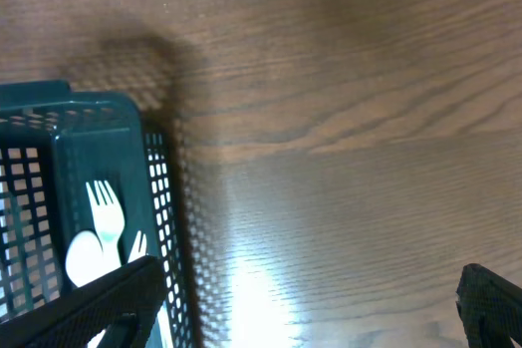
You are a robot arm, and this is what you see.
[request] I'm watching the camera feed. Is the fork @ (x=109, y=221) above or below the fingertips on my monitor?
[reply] above
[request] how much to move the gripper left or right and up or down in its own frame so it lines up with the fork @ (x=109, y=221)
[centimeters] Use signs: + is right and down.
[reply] [-17.7, 9.0]
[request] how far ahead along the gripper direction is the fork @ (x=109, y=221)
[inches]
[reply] 6.5
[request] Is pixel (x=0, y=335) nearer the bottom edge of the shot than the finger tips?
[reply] yes
